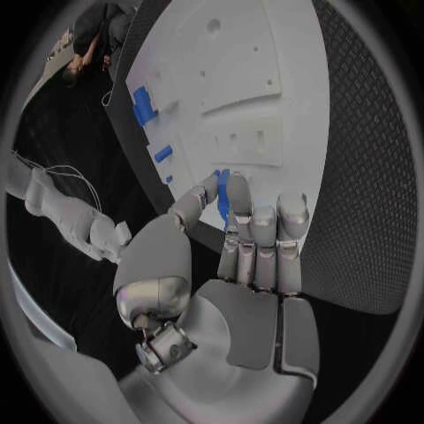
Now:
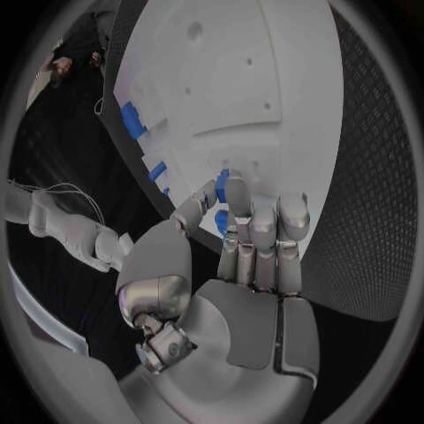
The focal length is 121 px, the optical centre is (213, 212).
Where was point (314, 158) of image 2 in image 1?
[310, 126]
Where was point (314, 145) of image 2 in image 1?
[309, 114]
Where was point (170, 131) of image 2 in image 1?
[180, 114]
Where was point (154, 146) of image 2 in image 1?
[161, 130]
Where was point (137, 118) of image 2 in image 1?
[148, 103]
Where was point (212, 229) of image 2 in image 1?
[212, 221]
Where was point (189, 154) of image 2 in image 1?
[197, 135]
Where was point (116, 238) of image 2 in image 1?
[112, 226]
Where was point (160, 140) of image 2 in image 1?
[168, 125]
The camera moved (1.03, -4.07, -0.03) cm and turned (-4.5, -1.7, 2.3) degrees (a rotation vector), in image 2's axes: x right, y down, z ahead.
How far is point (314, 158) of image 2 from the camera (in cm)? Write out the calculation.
In image 1: (310, 126)
Lens distortion: too large to triangulate
Estimated depth: about 7.5 cm
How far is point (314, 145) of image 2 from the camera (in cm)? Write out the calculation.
In image 1: (309, 114)
Lens distortion: too large to triangulate
Estimated depth: about 6.8 cm
